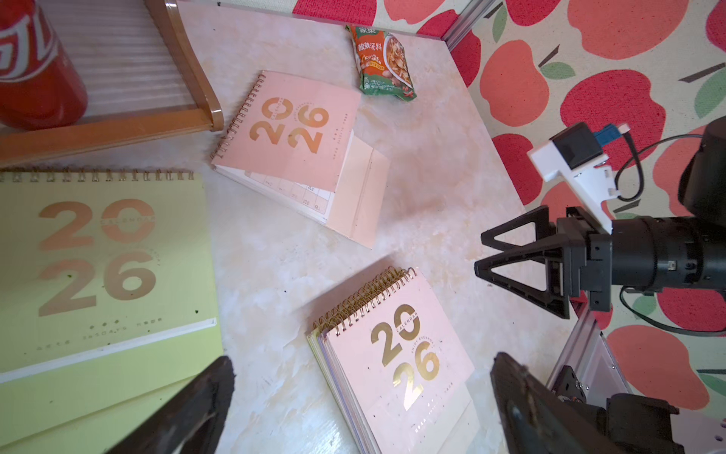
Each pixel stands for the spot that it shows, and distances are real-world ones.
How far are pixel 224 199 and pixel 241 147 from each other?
0.184 feet

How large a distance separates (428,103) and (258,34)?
0.333 m

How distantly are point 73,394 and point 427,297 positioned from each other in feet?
1.041

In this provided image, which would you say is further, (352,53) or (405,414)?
(352,53)

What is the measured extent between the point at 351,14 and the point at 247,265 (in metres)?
0.485

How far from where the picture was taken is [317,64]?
398mm

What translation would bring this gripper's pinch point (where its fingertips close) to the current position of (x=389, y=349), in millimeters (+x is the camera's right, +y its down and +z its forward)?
(33, 75, 174)

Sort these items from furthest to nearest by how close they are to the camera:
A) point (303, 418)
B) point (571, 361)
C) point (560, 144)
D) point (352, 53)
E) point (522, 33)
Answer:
point (522, 33)
point (571, 361)
point (352, 53)
point (303, 418)
point (560, 144)

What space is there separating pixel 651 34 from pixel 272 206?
2.277 ft

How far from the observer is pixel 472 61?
2.222 ft

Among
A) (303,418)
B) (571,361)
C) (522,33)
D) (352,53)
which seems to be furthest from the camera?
(522,33)

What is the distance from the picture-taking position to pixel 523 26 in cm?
57.4

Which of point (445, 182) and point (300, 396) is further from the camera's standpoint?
point (445, 182)

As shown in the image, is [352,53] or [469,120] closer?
[352,53]

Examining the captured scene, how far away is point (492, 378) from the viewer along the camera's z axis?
96 millimetres

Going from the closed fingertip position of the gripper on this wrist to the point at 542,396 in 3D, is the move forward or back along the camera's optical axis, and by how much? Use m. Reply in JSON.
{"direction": "back", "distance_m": 0.025}

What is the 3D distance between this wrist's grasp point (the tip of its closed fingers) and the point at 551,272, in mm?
187

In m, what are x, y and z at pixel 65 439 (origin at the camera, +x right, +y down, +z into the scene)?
(-0.194, 0.135, 0.168)

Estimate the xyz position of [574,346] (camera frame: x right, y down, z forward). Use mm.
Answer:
(463, 248, 541)

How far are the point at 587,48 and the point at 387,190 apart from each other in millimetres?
511

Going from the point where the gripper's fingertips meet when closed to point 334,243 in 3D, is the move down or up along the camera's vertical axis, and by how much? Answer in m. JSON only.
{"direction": "up", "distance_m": 0.025}

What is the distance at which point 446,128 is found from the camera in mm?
532

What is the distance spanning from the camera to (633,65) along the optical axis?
0.466 m

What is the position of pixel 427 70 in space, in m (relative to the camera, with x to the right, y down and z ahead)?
(0.153, -0.313, 0.560)

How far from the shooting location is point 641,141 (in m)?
0.484

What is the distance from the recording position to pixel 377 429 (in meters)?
0.237

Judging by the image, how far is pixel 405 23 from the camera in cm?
57.7
